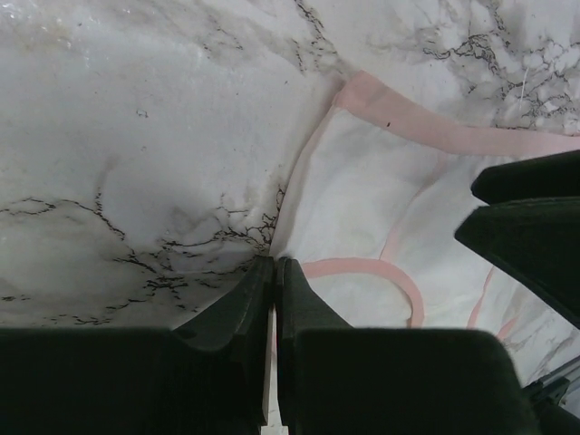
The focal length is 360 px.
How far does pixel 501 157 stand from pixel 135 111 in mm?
217

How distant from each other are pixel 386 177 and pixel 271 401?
13.0 centimetres

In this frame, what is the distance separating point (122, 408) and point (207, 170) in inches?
4.07

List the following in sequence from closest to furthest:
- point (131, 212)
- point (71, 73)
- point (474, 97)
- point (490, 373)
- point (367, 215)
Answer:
point (490, 373) → point (71, 73) → point (131, 212) → point (367, 215) → point (474, 97)

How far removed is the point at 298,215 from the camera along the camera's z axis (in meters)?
0.151

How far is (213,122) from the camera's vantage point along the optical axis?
12.2cm

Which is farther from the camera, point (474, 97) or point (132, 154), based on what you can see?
point (474, 97)

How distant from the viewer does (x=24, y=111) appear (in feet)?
0.305

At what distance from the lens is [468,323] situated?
0.902ft

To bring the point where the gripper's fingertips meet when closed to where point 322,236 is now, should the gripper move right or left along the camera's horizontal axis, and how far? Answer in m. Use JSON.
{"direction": "right", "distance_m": 0.020}

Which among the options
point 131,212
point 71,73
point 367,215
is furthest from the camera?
point 367,215

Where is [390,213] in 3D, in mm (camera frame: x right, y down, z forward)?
(51, -4, 185)

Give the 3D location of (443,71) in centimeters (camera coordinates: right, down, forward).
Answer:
(7.6, -7.6, 17.8)

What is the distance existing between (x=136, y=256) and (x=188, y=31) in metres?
0.075

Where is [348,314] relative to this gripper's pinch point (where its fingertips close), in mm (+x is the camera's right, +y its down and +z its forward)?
(37, 32, 44)

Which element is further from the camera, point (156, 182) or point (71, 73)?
point (156, 182)

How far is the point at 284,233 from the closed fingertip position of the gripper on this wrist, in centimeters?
1.4

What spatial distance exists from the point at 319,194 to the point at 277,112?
0.040 metres

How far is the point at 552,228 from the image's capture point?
0.112 m

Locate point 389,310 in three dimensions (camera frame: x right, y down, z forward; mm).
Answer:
(57, 53, 212)

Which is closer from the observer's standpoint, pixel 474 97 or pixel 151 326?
pixel 151 326

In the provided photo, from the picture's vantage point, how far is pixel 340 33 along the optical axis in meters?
0.139

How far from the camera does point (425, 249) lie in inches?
8.34

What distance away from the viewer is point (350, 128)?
6.04 inches

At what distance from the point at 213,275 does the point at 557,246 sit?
121mm

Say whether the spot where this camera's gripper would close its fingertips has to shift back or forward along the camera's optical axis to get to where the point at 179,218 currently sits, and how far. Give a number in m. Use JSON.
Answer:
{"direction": "back", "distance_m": 0.023}

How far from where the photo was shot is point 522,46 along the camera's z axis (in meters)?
0.209
